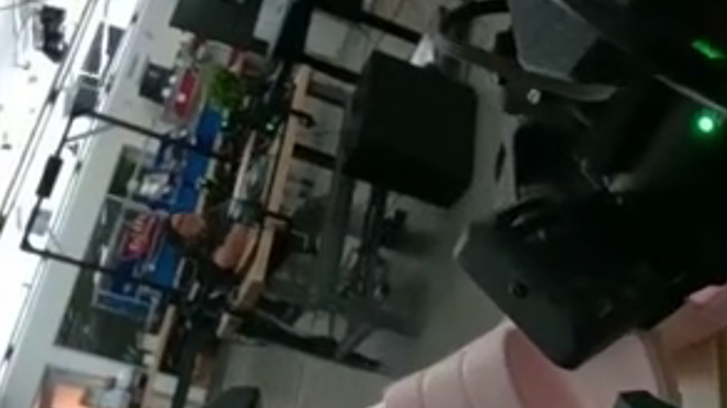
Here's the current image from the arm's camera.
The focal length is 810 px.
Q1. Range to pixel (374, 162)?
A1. 3.87 m

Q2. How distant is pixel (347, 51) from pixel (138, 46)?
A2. 1.23 m

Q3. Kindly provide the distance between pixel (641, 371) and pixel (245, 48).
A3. 4.29 m

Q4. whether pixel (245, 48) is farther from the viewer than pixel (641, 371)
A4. yes

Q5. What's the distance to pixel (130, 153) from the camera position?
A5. 4.61 m

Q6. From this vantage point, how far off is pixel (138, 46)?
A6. 4.87 m

